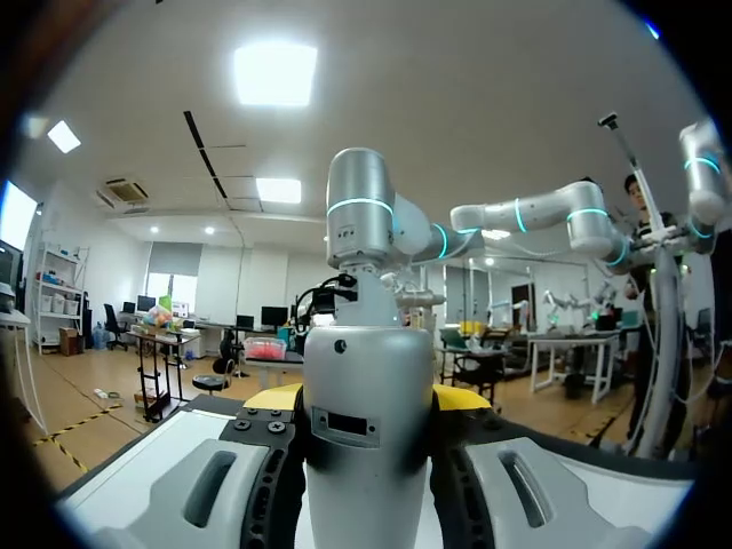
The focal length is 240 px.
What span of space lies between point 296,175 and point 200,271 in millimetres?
3187

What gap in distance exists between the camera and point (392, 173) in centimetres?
261.9

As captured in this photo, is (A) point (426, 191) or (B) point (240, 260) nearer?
(A) point (426, 191)

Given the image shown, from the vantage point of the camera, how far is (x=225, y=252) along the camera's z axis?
434.2 centimetres

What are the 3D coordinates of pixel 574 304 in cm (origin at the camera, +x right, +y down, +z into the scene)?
(315.6, 33.5, 277.6)

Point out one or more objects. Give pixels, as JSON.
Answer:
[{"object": "probe", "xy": [367, 422]}]

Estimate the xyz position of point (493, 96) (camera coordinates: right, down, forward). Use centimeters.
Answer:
(98.2, -150.6, 132.8)

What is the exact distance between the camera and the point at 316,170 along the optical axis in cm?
256.0

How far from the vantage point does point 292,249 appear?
4.84 meters

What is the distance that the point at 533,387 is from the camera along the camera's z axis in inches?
100.31

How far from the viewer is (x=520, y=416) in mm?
1838

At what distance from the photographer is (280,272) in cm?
469.1

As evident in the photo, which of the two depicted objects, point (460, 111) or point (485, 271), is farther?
point (485, 271)

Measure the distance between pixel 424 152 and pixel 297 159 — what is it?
4.469 ft

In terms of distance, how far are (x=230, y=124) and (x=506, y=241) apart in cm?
499.1

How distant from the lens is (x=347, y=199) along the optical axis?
1.053 ft

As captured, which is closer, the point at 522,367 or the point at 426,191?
the point at 426,191

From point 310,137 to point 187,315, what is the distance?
423.4cm
